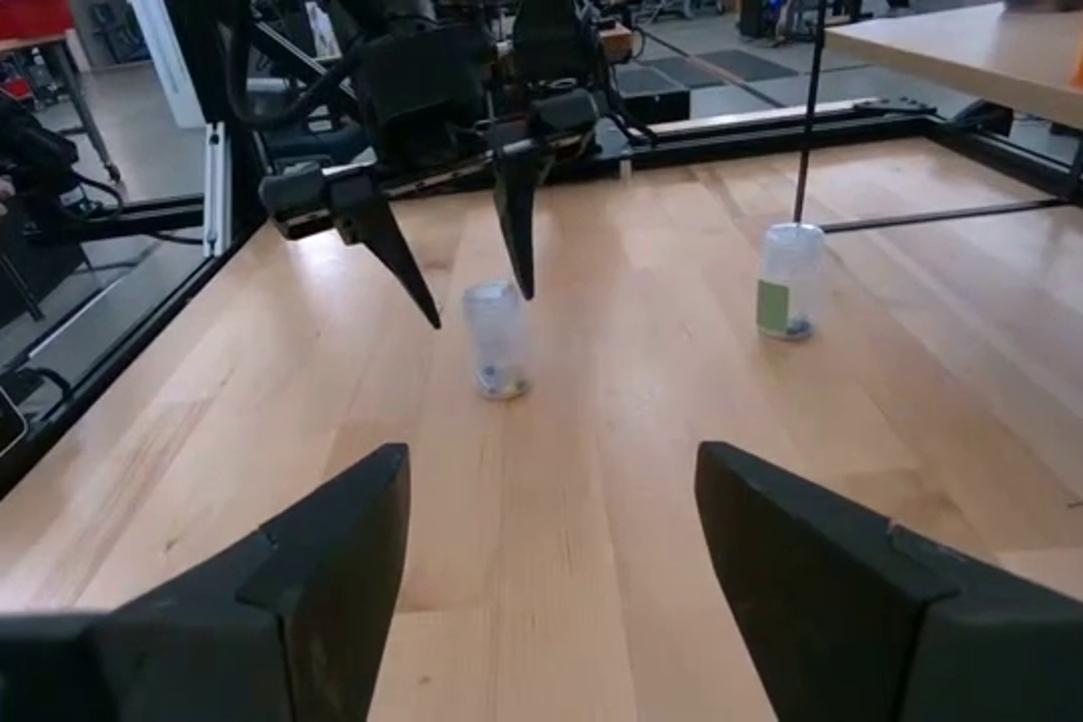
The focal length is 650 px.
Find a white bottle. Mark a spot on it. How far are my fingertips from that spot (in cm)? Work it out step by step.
Where the fingertips would meet: pixel (566, 471), depth ≈ 10.9 cm
White bottle: pixel (795, 239), depth ≈ 36.2 cm
Ahead = object depth - fingertip depth = 36.2 - 10.9 = 25.3 cm
Right of the fingertips ≈ 15.3 cm
Down from the fingertips ≈ -8.7 cm
Total distance = sqrt(ahead^2 + right^2 + down^2) = sqrt(25.3^2 + 15.3^2 + (-8.7)^2) = 30.8 cm
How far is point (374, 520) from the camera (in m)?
0.080
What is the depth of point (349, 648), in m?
0.073
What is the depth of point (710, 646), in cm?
22.6
